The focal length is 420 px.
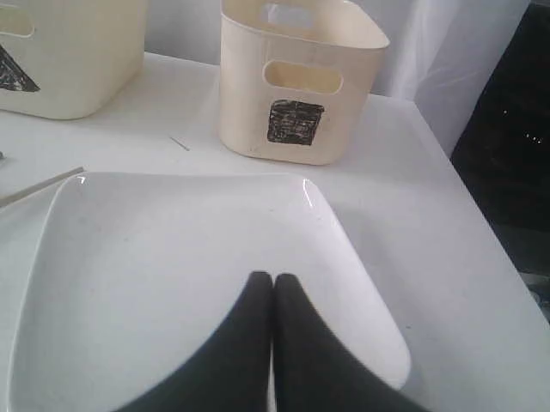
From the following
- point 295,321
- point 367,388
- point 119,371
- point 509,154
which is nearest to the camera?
point 367,388

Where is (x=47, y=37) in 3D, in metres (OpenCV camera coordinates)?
(-0.213, -0.142, 0.402)

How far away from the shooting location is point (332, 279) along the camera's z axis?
0.355 metres

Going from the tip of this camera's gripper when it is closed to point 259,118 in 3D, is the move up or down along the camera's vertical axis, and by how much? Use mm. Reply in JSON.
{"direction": "up", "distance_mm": 108}

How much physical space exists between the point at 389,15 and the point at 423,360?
0.597 meters

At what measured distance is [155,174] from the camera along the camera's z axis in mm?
414

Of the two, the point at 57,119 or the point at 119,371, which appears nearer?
the point at 119,371

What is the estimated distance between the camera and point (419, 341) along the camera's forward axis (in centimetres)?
32.3

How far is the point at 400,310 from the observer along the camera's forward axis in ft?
1.130

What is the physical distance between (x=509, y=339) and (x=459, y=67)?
21.14 inches

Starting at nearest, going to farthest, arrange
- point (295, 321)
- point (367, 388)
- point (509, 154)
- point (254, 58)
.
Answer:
point (367, 388) < point (295, 321) < point (254, 58) < point (509, 154)

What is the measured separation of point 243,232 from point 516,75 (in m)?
0.726

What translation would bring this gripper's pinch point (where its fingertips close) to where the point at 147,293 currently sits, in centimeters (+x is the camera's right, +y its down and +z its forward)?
(-9.3, 4.7, 19.5)

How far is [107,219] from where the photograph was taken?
373 millimetres

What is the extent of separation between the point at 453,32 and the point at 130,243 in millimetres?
621

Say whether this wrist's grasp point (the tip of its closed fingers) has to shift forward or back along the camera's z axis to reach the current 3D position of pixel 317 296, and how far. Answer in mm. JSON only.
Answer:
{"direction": "forward", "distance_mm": 218}

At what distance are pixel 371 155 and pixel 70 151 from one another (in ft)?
1.168

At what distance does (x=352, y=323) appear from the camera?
1.053ft

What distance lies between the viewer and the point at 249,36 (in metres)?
0.400

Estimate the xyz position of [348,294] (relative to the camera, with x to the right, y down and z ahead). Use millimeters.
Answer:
(60, 86, 342)

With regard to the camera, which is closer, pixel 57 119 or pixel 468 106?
pixel 57 119

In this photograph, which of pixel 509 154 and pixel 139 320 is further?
pixel 509 154

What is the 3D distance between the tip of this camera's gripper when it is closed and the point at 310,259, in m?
0.255

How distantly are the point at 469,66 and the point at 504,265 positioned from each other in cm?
44.8

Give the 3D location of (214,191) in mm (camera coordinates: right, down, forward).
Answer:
(-60, 4, 424)

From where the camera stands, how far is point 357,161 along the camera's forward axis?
531 millimetres

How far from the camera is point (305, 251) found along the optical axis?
0.379 metres
